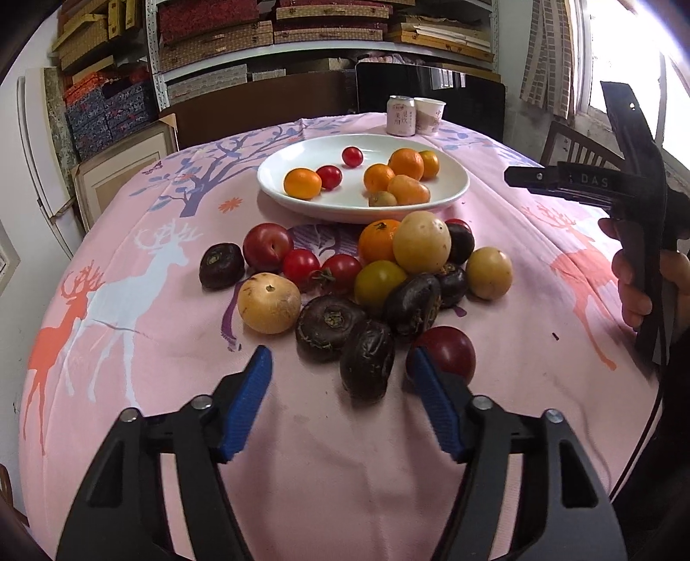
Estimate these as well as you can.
| farthest of pixel (493, 268) and pixel (242, 110) | Pixel (242, 110). |
| closest to lens, pixel (294, 498) or pixel (158, 247) | Pixel (294, 498). |
| range pixel (252, 91) to pixel (294, 498) | 133.4 centimeters. |
| pixel (500, 99) distance to camera | 109.4 centimeters. |
| pixel (252, 91) camera depth | 92.2 centimeters. |
| pixel (470, 250) depth estimate | 19.0 centimeters. |
| range pixel (242, 110) to pixel (493, 268) | 124.8 centimeters. |
| Euclidean distance pixel (158, 247) to pixel (470, 250) | 31.0 centimeters. |
